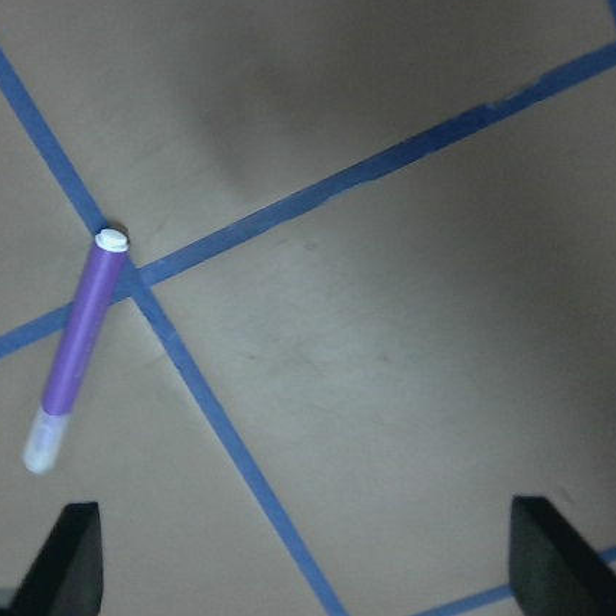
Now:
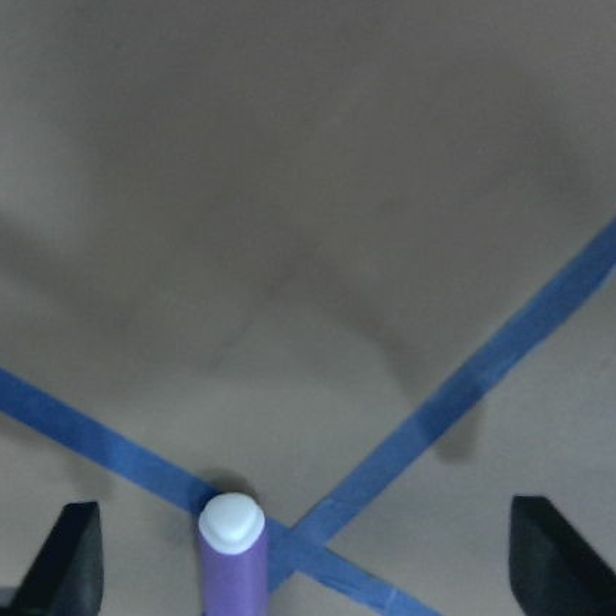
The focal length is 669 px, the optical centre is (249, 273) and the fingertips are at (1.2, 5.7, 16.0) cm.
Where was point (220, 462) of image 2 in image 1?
[118, 212]
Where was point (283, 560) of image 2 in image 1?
[126, 286]
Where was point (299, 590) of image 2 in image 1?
[127, 309]
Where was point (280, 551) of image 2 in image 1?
[127, 281]
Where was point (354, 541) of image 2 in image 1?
[165, 292]
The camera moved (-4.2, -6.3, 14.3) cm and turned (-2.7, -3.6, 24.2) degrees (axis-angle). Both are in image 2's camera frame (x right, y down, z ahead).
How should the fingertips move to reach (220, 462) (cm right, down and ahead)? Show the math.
In image 1: (118, 212)
Lens distortion: small
Corrected for the turn = (118, 212) rotated by (2.7, 3.6, -24.2) degrees = (140, 232)
Disparity in y = 232 - 462 = -230 px
Pixels from centre = 232 - 273 = -41 px
Depth = (focal length * move down - pixels from centre * move ahead) / disparity = (669 * (-6.3) - (-41) * 14.3) / (-230) = (-4214.7 - (-586.3)) / (-230) = -3628.4 / (-230) = 15.8 cm
Right of the camera = (x - centre x) * depth / focal length = (220 - 249) * 15.8 / 669 = -0.7 cm
Down from the camera = (y - centre y) * depth / focal length = (462 - 273) * 15.8 / 669 = 4.5 cm
Offset = (right, down, depth) - fingertips = (-0.7, 4.5, 15.8) - (1.2, 5.7, 16.0) = (-1.9, -1.2, -0.2) cm
Between the fingers? maybe
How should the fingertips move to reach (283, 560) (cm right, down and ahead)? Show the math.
In image 1: (126, 286)
Lens distortion: small
Corrected for the turn = (126, 286) rotated by (2.7, 3.6, -24.2) degrees = (177, 295)
Disparity in y = 295 - 560 = -265 px
Pixels from centre = 295 - 273 = 22 px
Depth = (focal length * move down - pixels from centre * move ahead) / disparity = (669 * (-6.3) - 22 * 14.3) / (-265) = (-4214.7 - 314.6) / (-265) = -4529.3 / (-265) = 17.1 cm
Right of the camera = (x - centre x) * depth / focal length = (283 - 249) * 17.1 / 669 = 0.9 cm
Down from the camera = (y - centre y) * depth / focal length = (560 - 273) * 17.1 / 669 = 7.3 cm
Offset = (right, down, depth) - fingertips = (0.9, 7.3, 17.1) - (1.2, 5.7, 16.0) = (-0.3, 1.6, 1.1) cm
Between the fingers? maybe
